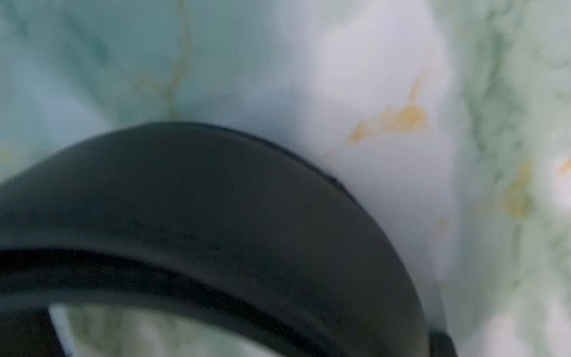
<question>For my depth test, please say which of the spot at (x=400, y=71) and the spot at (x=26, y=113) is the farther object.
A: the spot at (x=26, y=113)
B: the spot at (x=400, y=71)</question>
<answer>A: the spot at (x=26, y=113)</answer>
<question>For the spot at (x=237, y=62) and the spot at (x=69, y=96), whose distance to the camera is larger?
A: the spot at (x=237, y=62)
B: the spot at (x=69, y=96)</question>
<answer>B: the spot at (x=69, y=96)</answer>
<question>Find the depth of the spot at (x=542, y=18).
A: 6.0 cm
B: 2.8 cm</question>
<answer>A: 6.0 cm</answer>
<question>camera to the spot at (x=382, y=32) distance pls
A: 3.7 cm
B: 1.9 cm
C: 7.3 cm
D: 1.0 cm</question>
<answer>C: 7.3 cm</answer>
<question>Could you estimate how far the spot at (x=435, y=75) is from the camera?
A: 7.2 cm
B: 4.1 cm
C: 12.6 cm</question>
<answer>A: 7.2 cm</answer>
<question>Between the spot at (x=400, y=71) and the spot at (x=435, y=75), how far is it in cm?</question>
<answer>0.7 cm</answer>
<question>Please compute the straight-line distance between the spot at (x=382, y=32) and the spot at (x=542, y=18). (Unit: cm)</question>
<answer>3.0 cm</answer>
